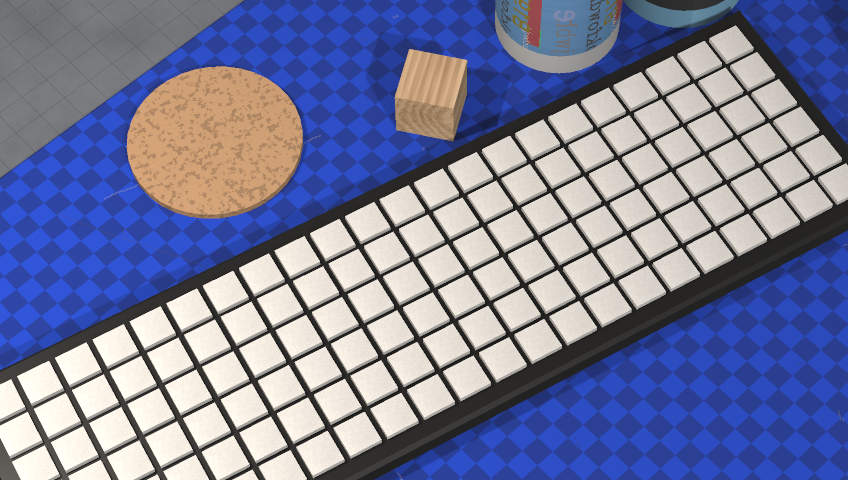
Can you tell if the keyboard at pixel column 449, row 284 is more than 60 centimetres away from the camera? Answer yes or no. Yes
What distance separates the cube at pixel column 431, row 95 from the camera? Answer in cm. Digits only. 95.4
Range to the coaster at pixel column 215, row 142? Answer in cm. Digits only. 97.3
